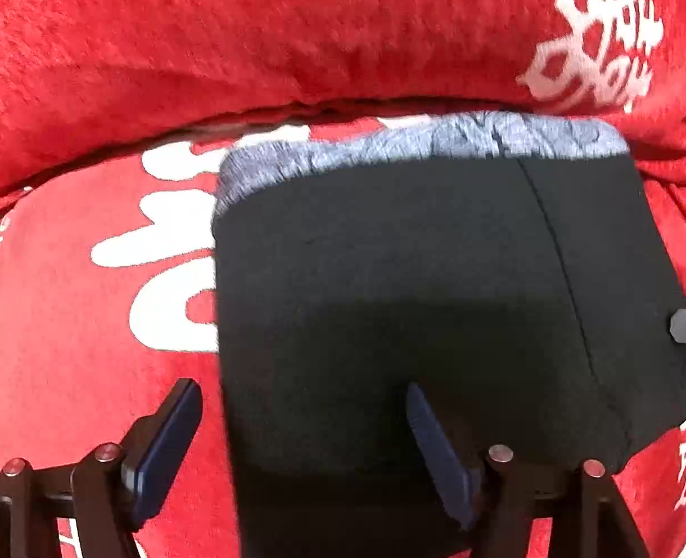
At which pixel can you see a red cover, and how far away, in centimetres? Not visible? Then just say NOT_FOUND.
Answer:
76,358, 16.9 centimeters
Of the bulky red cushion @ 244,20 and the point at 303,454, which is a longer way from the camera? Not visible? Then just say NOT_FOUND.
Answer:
The bulky red cushion @ 244,20.
